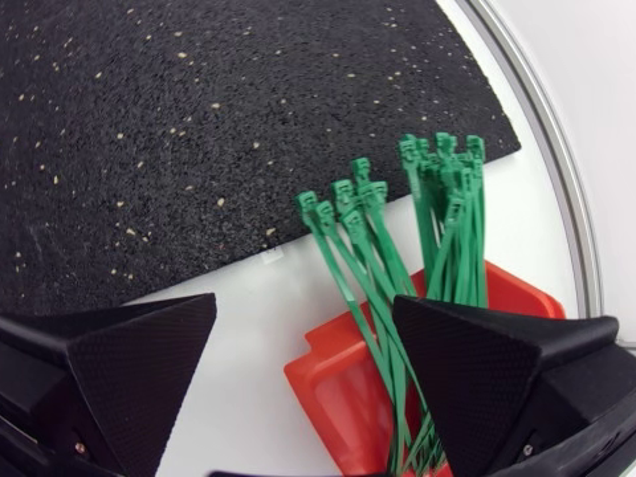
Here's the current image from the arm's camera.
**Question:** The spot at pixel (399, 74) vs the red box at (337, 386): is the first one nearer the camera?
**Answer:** No.

